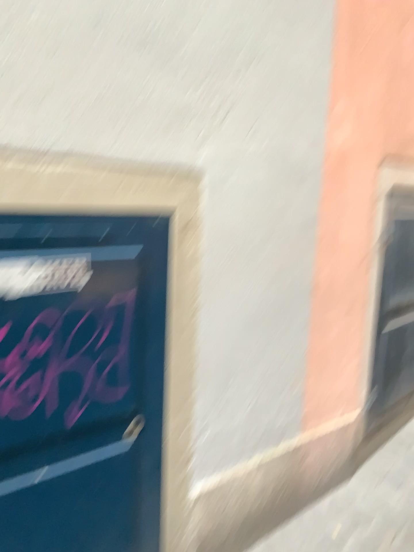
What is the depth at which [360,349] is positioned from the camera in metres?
2.20

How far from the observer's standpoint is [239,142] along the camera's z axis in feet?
4.88

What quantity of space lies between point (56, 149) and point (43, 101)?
0.11 meters

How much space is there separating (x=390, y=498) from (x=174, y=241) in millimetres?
1707

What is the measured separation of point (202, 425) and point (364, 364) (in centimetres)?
104

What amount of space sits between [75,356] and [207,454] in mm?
665

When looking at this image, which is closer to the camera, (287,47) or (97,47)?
(97,47)

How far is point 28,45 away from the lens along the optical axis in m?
1.04

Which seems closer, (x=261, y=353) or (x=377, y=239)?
(x=261, y=353)

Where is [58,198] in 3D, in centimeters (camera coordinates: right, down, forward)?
(-37, -19, 113)

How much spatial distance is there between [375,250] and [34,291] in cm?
160

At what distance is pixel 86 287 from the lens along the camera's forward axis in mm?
1209

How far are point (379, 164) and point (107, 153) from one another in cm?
138

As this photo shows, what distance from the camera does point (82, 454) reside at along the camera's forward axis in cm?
128

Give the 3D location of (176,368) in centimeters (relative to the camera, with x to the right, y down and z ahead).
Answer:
(-10, 30, 146)

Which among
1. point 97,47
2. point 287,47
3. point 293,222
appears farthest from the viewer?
point 293,222

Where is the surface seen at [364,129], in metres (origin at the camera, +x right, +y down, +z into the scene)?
(0.66, -0.61, 1.95)

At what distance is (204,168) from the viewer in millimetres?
1412

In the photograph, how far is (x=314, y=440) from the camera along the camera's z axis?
2.04 metres

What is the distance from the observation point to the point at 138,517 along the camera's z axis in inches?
56.7

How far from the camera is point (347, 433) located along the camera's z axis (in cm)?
222

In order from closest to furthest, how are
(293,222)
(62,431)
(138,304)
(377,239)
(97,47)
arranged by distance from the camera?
1. (97,47)
2. (62,431)
3. (138,304)
4. (293,222)
5. (377,239)

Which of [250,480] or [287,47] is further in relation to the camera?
[250,480]
